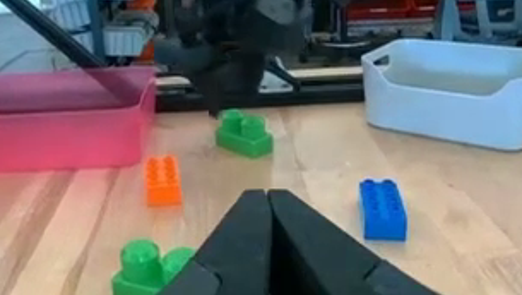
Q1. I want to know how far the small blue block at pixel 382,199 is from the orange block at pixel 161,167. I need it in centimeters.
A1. 20.5 cm.

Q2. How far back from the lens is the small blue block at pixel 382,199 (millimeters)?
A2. 451 mm.

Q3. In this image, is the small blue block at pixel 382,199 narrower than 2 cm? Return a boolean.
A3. False

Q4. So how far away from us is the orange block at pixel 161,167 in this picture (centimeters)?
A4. 53.3 cm.

